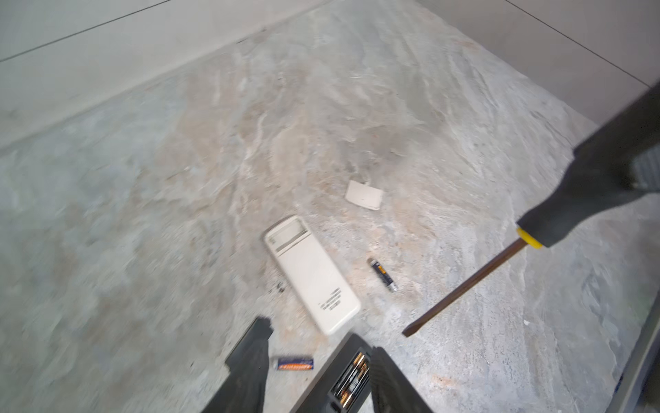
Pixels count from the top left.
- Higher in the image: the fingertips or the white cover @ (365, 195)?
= the white cover @ (365, 195)
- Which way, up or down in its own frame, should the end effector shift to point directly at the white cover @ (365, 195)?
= down
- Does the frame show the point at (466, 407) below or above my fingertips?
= below
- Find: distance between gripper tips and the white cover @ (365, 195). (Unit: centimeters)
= 25.8
